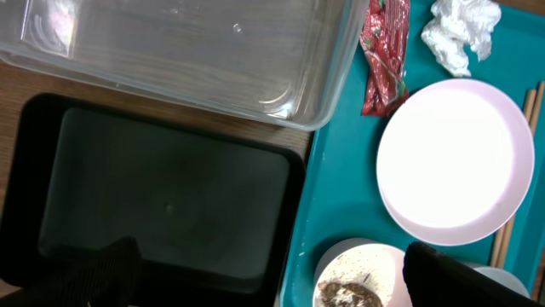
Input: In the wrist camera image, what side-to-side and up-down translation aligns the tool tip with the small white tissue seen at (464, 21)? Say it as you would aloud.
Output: Right by twenty centimetres, up by seven centimetres
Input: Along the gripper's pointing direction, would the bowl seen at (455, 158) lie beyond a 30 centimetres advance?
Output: No
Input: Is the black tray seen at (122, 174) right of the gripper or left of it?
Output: Left
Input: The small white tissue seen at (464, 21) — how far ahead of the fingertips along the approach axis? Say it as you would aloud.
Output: Twenty-four centimetres
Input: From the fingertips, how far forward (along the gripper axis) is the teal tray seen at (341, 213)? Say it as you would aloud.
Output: Nineteen centimetres
